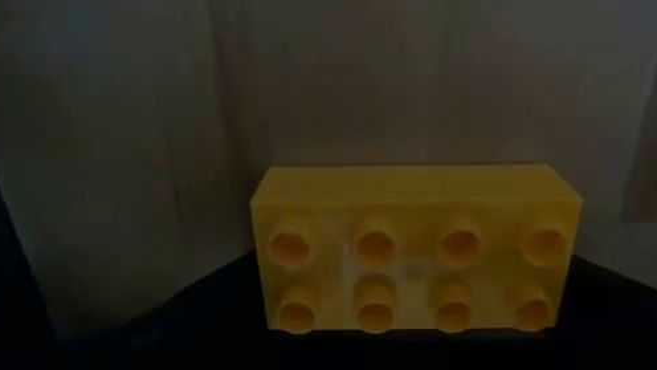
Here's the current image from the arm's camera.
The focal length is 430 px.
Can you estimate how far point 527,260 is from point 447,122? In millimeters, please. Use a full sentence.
Measured point to point, point 447,122 and point 527,260 are 33 mm apart.
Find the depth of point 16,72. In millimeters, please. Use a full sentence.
The estimated depth of point 16,72 from the camera is 95 mm.
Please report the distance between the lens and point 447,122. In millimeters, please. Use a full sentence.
In camera coordinates, point 447,122 has a depth of 91 mm.
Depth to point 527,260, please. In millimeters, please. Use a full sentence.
Point 527,260 lies at roughly 77 mm from the camera.
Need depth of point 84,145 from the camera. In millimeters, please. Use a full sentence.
The distance between the lens and point 84,145 is 101 mm.
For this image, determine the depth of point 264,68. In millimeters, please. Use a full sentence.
The camera's distance to point 264,68 comes out to 90 mm.
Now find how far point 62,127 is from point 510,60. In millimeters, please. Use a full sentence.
From point 510,60 to point 62,127 it is 97 mm.
